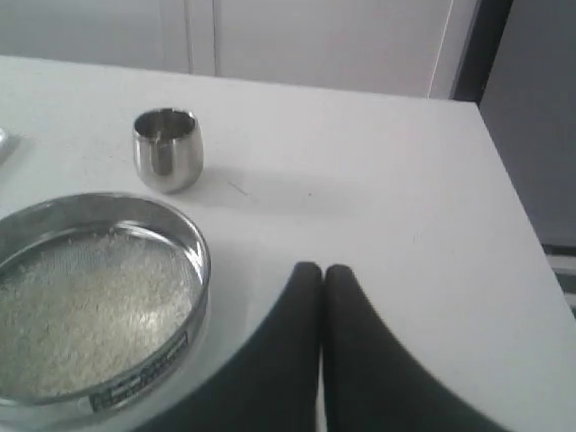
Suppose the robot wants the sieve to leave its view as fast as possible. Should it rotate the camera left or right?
right
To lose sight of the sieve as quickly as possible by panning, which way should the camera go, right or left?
right
